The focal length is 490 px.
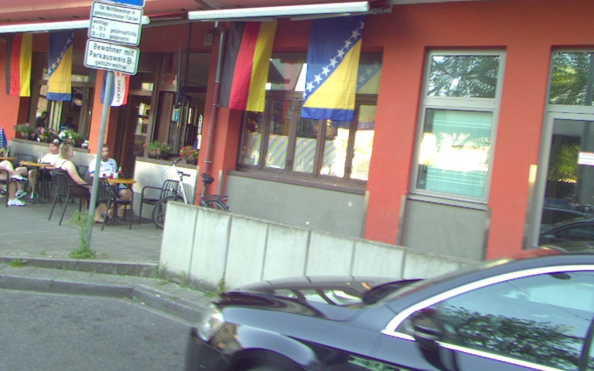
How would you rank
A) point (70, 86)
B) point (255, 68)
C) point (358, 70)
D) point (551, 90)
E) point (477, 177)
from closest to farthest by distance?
point (551, 90) < point (477, 177) < point (358, 70) < point (255, 68) < point (70, 86)

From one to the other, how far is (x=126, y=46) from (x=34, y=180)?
5408 millimetres

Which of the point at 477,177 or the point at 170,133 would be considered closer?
the point at 477,177

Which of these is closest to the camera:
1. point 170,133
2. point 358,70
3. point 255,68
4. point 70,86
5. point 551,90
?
point 551,90

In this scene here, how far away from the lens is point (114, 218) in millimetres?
8770

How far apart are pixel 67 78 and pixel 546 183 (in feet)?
31.4

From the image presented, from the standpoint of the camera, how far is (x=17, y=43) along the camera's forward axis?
11.4 m

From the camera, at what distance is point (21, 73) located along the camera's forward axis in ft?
37.6

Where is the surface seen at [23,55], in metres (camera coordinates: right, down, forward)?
(-6.27, -2.89, 11.37)

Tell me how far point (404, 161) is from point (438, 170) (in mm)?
496

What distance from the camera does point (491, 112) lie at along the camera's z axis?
6.32 metres

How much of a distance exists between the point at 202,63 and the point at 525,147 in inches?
375

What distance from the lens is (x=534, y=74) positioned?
596 centimetres

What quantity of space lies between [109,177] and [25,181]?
1.96m

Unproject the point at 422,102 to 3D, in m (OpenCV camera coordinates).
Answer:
(1.79, -1.15, 6.83)

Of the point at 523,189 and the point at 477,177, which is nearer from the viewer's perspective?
the point at 523,189

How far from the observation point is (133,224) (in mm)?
8789

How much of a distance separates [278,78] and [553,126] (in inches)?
363

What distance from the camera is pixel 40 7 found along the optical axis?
1030cm

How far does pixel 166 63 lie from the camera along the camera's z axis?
10.1m

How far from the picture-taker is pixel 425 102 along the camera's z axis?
268 inches

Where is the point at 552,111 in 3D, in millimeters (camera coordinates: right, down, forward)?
(3218, -899, 5961)

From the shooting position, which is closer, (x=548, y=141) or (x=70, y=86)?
(x=548, y=141)
